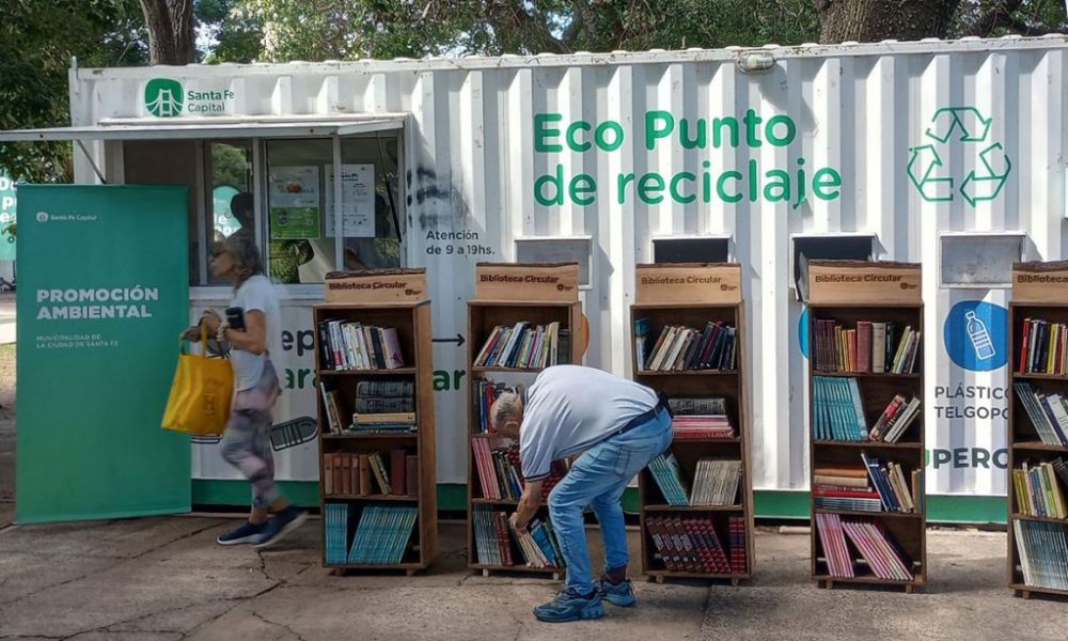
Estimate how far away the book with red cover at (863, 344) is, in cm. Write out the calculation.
Edges: (864, 321), (864, 372)
Physical size ≈ 28.3 cm
Apparent size = 372 - 321 = 51 px
Focal length ≈ 1190 px
Depth = focal length × physical size / apparent size = 1190 × 28.3 / 51 = 660.3 cm
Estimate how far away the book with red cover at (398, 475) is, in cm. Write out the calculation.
Edges: (398, 449), (398, 495)
Physical size ≈ 27.3 cm
Apparent size = 495 - 449 = 46 px
Depth = focal length × physical size / apparent size = 1190 × 27.3 / 46 = 706.2 cm
